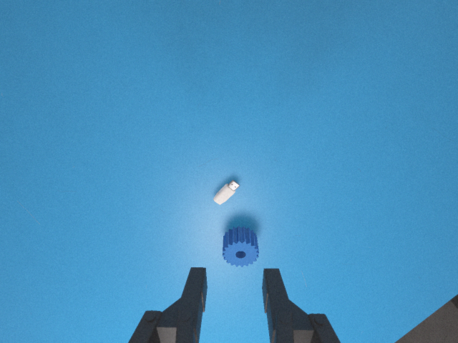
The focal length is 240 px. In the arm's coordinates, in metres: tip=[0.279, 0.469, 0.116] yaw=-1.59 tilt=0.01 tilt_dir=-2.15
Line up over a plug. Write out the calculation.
Plug: pixel (226, 192)
Going straight down, the gripper lands at: (233, 193)
Error right in the image ≈ -0.007 m
Error up in the image ≈ 0.005 m
Image right, in the arm's axes = (cos(yaw), sin(yaw)) = (cos(-1.59), sin(-1.59)) = (-0.019, -1.000)
Image up, in the arm's axes = (-sin(yaw), cos(yaw)) = (1.000, -0.019)
Move = error right × image right + error up × image up = -0.007 × (-0.019, -1.000) + 0.005 × (1.000, -0.019) = (0.005, 0.007) m
Target = tip + move = (0.279, 0.469) + (0.005, 0.007) = (0.284, 0.476) m
Distance to move = √(0.005² + 0.007²) = 0.009 m
Lined up before the move (within 0.02 m)? 0.009 < 0.02, so yes
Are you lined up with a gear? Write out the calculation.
Gear: pixel (240, 243)
Going straight down, the gripper lands at: (233, 193)
Error right in the image ≈ 0.006 m
Error up in the image ≈ -0.040 m
Image right, in the arm's axes = (cos(yaw), sin(yaw)) = (cos(-1.59), sin(-1.59)) = (-0.019, -1.000)
Image up, in the arm's axes = (-sin(yaw), cos(yaw)) = (1.000, -0.019)
Move = error right × image right + error up × image up = 0.006 × (-0.019, -1.000) + (-0.040) × (1.000, -0.019) = (-0.040, -0.005) m
Target = tip + move = (0.279, 0.469) + (-0.040, -0.005) = (0.239, 0.464) m
Distance to move = √((-0.040)² + (-0.005)²) = 0.040 m
Lined up (within 0.02 m)? 0.040 ≥ 0.02, so no
